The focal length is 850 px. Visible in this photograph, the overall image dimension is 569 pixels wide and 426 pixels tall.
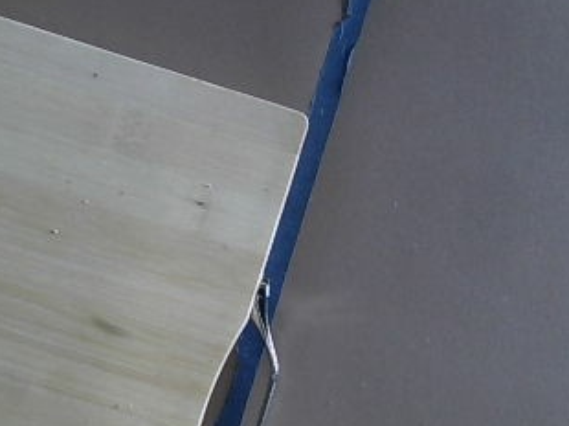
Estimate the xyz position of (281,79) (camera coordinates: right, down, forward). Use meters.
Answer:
(-0.001, -0.052, 0.339)

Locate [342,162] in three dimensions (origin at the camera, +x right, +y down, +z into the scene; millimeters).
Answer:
(23, -20, 340)

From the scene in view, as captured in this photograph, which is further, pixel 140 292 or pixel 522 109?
pixel 522 109

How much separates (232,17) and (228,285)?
104 mm

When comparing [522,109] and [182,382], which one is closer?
[182,382]

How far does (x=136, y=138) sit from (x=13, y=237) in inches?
2.40

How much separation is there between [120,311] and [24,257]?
0.138 ft

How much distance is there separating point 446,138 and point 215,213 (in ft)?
0.315

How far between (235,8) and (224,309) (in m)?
0.117

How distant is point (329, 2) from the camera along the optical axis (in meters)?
0.341

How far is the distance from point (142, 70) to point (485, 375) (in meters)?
0.181

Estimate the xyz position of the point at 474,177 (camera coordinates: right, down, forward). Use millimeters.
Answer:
(75, -14, 344)

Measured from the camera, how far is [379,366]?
1.118 feet

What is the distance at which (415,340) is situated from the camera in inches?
13.46

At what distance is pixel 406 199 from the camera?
342mm

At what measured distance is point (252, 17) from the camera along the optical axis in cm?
33.9

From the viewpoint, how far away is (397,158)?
0.342m

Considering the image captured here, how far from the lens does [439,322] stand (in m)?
0.343

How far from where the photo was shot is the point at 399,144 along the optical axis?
0.342 m

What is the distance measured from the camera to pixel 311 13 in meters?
0.340
